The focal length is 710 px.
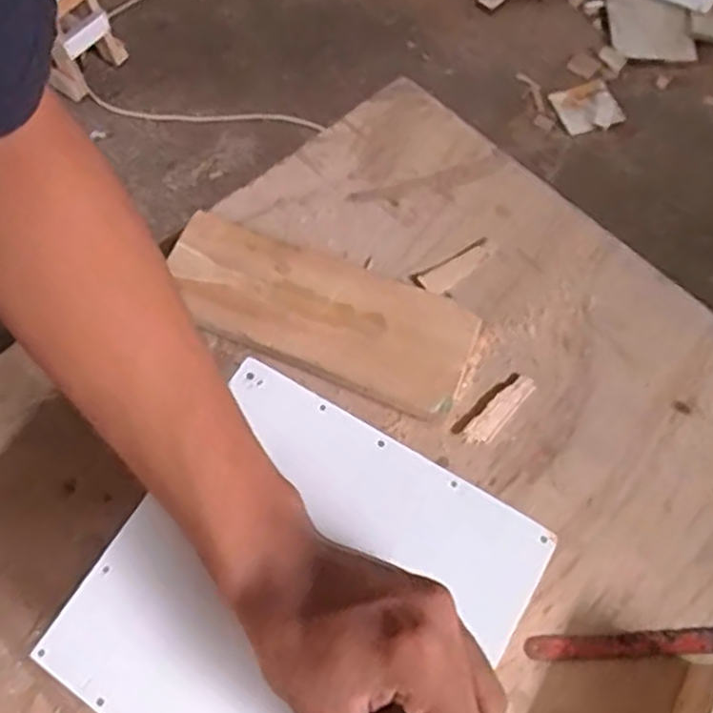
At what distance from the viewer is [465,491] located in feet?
1.309

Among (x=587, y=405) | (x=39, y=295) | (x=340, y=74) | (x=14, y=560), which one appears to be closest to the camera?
(x=39, y=295)

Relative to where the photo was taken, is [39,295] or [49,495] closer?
[39,295]

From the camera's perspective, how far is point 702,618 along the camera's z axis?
444 millimetres

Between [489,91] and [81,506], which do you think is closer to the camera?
[81,506]

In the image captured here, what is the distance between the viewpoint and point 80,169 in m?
0.320

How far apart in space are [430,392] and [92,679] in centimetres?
25.1

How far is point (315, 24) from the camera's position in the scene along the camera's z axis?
5.411 ft

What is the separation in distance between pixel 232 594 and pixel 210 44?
1545 mm

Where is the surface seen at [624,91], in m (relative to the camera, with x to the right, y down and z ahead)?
(0.603, -0.599, 1.606)

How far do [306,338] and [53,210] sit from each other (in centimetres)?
20.7

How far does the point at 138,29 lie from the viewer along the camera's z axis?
1.573 meters

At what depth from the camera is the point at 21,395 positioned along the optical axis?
47.9cm

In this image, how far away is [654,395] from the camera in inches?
19.51

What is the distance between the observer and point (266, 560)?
12.68 inches

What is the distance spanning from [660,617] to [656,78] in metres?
1.449

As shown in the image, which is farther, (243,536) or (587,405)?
(587,405)

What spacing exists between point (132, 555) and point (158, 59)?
144.1cm

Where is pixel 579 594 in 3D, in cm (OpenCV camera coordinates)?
(13.3, 14.2, 44.5)

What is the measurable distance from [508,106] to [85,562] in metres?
1.459

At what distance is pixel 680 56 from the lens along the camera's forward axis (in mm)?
1616

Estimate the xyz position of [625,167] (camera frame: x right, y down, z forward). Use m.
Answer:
(0.576, -0.410, 1.541)

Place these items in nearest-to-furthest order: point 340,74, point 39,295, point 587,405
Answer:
point 39,295 → point 587,405 → point 340,74
